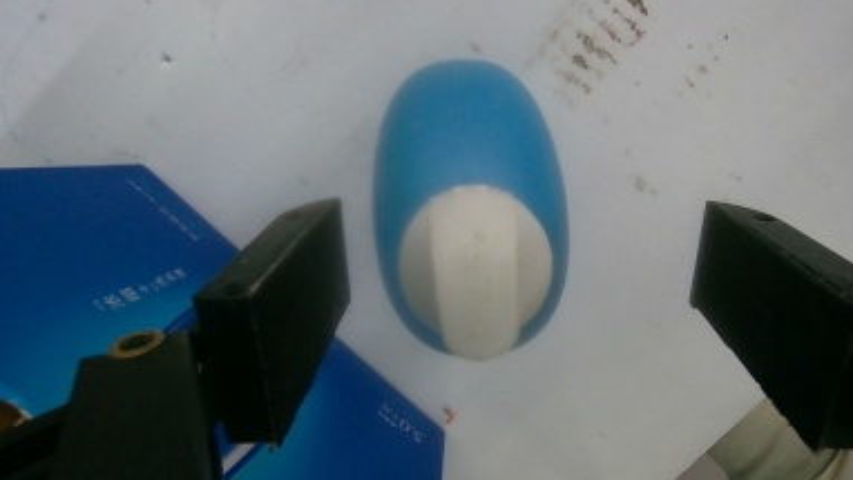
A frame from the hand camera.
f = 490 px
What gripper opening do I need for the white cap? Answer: It measures about 0.031 meters.
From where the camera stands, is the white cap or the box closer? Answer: The white cap is in front.
